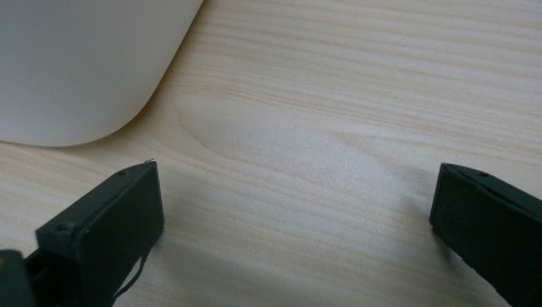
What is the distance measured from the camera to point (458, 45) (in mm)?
134

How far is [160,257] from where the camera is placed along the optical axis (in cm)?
9.2

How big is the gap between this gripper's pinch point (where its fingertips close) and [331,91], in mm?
39

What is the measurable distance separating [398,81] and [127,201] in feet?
0.39

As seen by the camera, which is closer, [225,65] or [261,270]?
[261,270]

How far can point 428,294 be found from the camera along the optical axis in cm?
8.6

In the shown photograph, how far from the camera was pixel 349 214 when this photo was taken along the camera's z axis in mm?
98

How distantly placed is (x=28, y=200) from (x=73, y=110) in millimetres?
37

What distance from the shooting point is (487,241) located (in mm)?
66

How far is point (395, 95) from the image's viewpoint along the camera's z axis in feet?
0.40

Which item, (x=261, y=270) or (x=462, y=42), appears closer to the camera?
(x=261, y=270)

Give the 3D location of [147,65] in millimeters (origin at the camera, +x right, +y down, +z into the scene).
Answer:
(-50, -35, 112)

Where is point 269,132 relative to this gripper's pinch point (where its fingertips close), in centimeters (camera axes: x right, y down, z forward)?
(-0.9, -1.5, 0.1)

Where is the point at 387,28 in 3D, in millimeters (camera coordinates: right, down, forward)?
(59, -63, 140)

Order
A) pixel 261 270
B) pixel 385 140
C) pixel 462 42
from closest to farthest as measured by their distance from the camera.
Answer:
1. pixel 261 270
2. pixel 385 140
3. pixel 462 42

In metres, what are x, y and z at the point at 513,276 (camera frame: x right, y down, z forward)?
(0.054, 0.027, 0.061)

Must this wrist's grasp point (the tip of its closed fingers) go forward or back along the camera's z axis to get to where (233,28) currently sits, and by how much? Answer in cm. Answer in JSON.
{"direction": "forward", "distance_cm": 2.8}

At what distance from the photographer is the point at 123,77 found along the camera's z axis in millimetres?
105

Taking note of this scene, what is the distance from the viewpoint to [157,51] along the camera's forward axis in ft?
0.38

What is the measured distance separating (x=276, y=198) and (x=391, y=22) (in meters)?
0.11

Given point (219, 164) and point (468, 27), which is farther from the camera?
point (468, 27)

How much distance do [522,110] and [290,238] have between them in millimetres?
112

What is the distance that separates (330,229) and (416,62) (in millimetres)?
91

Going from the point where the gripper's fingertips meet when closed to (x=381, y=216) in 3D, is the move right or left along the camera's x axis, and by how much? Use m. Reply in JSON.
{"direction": "right", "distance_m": 0.030}

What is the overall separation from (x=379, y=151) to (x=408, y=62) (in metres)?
0.05

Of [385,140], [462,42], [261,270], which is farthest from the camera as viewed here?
[462,42]

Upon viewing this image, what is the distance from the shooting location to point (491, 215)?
6.4 centimetres
